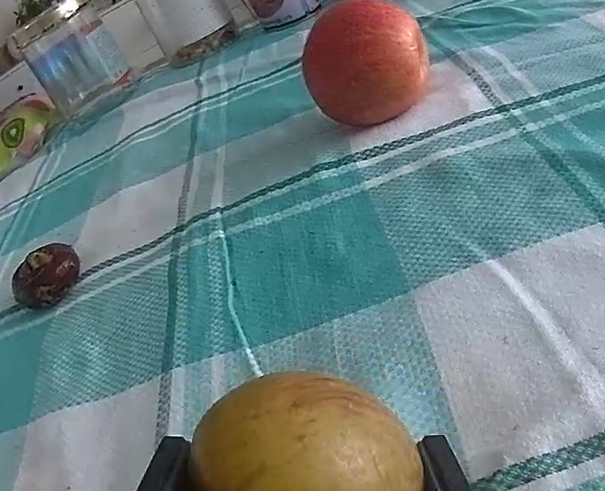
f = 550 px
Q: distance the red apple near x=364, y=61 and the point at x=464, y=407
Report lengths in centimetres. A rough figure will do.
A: 17cm
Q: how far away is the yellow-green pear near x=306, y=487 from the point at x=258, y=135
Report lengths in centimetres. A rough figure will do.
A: 27cm
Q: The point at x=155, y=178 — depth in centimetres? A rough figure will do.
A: 34cm
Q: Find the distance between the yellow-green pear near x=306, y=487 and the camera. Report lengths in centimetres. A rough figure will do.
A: 8cm
